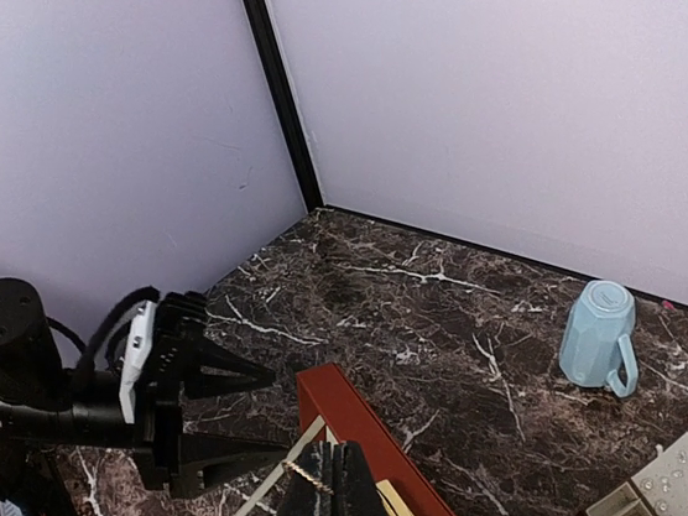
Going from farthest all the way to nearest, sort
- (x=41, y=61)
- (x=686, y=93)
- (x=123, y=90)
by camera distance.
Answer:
(x=123, y=90)
(x=41, y=61)
(x=686, y=93)

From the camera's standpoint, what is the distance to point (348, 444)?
89mm

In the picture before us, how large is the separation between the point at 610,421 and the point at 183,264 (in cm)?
73.2

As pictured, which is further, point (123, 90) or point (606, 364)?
point (123, 90)

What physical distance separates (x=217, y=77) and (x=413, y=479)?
0.734m

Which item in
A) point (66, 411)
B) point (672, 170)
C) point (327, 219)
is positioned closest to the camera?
point (66, 411)

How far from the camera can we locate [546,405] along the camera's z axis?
42.9 centimetres

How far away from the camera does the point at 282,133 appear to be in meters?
0.864

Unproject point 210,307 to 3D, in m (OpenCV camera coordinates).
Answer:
(-0.232, 0.087, 0.713)

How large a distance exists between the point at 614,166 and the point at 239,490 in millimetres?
613

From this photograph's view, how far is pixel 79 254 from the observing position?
60.8 centimetres

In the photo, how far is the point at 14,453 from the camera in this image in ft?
1.183

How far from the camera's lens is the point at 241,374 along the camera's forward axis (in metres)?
0.315

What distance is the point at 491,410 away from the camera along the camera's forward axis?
445 mm

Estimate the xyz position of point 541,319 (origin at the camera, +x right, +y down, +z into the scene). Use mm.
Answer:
(267, 85, 530)

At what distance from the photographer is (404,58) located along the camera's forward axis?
1.976ft

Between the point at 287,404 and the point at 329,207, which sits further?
the point at 329,207

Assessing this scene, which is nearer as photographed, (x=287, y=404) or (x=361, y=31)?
(x=287, y=404)

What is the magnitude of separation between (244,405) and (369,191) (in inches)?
18.91

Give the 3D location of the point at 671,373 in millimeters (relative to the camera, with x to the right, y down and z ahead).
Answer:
(400, 143, 400)

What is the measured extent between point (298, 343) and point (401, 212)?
0.340 m

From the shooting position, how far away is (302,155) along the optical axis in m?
0.888

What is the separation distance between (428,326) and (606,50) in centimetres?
43.1
